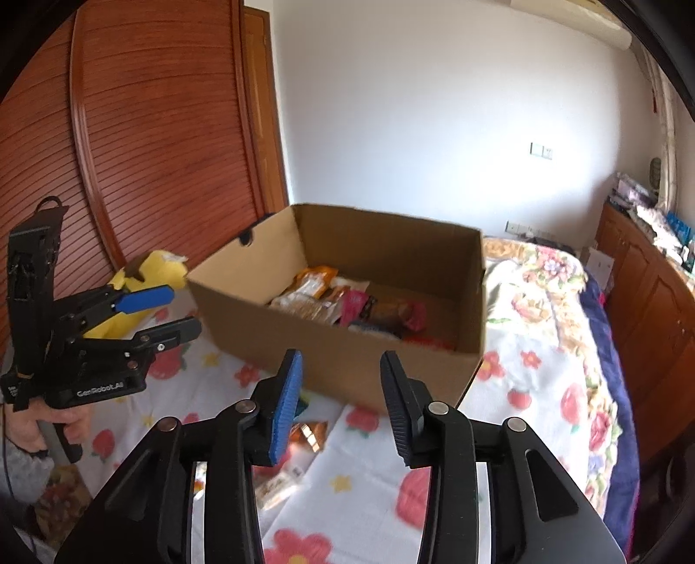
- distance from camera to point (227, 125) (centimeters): 85.0
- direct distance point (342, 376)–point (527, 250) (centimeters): 107.6
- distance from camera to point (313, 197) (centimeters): 217.8
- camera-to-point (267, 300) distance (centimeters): 40.7
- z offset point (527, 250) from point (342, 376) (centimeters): 69.2
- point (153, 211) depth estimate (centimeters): 67.7
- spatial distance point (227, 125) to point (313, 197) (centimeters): 135.2
